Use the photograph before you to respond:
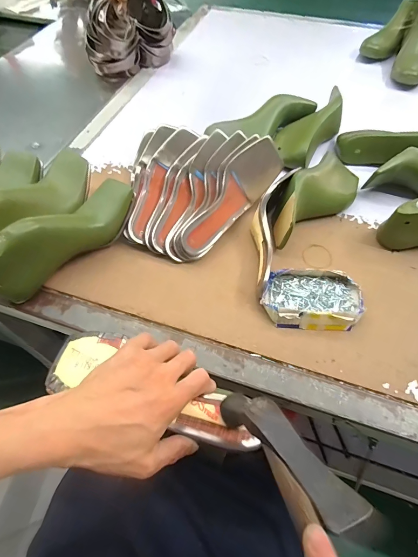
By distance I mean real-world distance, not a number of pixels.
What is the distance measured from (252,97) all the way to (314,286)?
563mm

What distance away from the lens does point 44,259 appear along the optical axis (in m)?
0.409

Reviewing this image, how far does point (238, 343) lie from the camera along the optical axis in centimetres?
40.9

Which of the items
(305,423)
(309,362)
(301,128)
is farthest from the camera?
(305,423)

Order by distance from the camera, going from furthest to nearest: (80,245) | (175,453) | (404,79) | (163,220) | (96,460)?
(404,79)
(163,220)
(80,245)
(175,453)
(96,460)

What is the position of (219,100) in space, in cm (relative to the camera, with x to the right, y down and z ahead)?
(2.5, -43.2, 76.3)

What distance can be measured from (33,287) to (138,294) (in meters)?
0.141

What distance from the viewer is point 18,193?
1.451 feet

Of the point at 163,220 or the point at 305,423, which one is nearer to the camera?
the point at 163,220

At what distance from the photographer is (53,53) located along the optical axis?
1.324m

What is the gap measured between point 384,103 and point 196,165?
1.858 ft

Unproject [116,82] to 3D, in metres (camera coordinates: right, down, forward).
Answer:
(-0.240, -0.509, 0.818)

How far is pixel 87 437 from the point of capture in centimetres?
22.8

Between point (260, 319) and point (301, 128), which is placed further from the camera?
point (301, 128)

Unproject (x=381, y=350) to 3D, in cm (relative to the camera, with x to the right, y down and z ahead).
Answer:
(22.0, 9.2, 40.5)

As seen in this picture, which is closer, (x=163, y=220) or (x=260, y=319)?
(x=260, y=319)

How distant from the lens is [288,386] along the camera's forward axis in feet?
1.224

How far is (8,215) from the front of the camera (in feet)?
1.406

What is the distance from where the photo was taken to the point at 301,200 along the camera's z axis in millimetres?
468

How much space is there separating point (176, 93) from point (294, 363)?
2.225 ft

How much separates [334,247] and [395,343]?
16.6 cm

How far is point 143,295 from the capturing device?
1.461 ft

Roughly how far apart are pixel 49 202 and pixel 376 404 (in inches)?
20.26
